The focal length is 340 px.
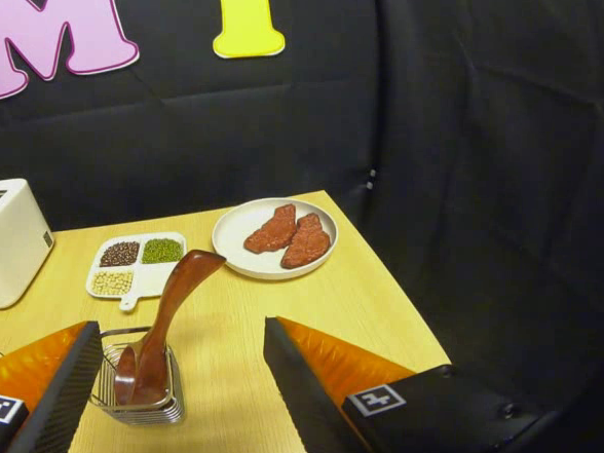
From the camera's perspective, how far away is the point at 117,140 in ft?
1.879

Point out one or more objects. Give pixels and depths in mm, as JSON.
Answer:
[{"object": "wooden spoon", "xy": [164, 322], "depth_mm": 255}, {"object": "chopstick holder", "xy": [139, 401], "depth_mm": 223}]

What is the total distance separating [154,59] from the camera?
50.9 cm

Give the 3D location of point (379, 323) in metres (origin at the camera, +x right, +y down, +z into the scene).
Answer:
(0.110, 0.140, 0.409)

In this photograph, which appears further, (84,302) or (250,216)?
(250,216)

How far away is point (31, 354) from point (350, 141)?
80.7 centimetres

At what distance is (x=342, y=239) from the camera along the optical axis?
0.543 m

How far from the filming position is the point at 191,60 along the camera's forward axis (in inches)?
21.28

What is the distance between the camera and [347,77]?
70.0 centimetres

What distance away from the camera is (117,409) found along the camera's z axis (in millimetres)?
213

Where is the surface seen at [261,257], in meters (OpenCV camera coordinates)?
(-0.061, 0.054, 0.507)

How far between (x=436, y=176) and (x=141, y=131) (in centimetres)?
67.1

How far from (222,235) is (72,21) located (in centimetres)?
54.7

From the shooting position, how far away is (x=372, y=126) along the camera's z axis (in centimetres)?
80.7

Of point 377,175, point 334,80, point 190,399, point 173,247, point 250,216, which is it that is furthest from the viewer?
point 377,175

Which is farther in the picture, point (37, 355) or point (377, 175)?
point (377, 175)

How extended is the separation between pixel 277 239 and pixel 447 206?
1.472 ft

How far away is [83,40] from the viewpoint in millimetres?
424
